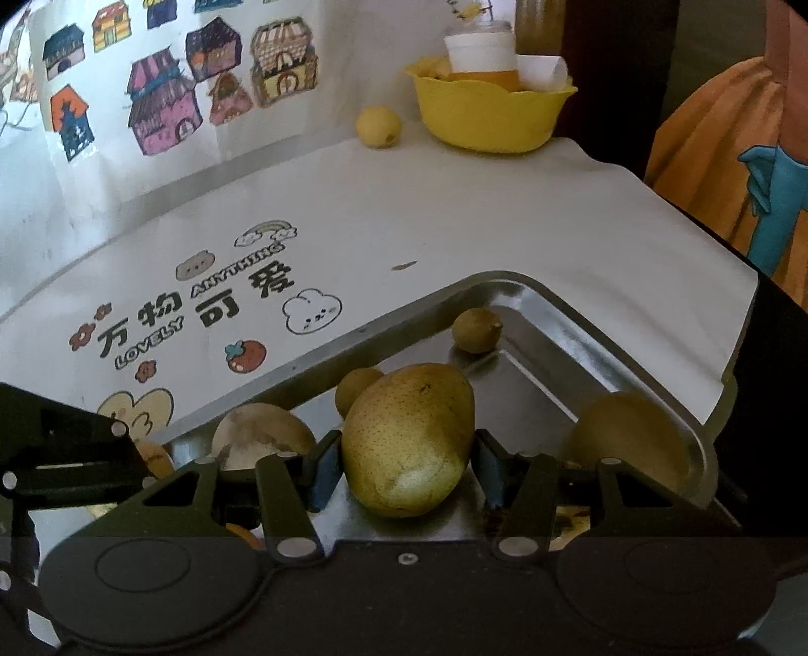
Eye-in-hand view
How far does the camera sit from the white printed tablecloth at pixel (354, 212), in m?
Roughly 0.324 m.
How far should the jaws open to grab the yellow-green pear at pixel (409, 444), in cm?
Roughly 4.6 cm.
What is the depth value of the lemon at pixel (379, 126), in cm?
Roughly 39.1 cm.
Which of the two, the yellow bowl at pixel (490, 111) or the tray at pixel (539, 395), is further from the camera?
The yellow bowl.
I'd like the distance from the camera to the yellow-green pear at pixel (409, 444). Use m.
Roughly 0.114 m.
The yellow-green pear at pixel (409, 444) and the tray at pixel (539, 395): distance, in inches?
Roughly 4.5 in.
